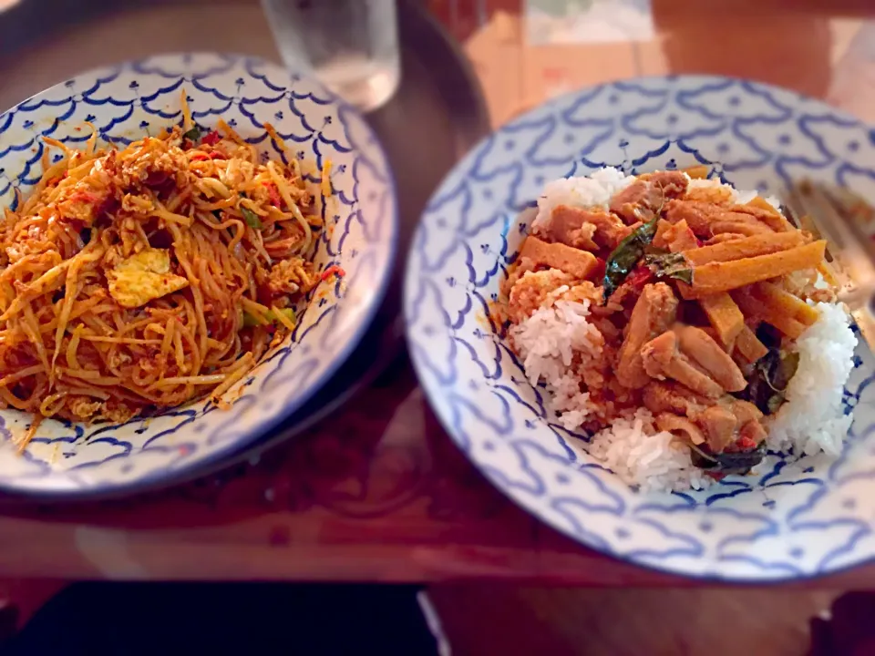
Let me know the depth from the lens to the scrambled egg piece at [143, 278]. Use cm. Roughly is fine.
Looks like 48 centimetres.
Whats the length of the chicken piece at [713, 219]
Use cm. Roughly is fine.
Estimated 5 centimetres.
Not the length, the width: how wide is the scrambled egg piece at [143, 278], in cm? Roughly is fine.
Around 2 centimetres, I'd say.
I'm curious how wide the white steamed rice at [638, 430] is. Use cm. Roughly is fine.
I'd say 15 centimetres.
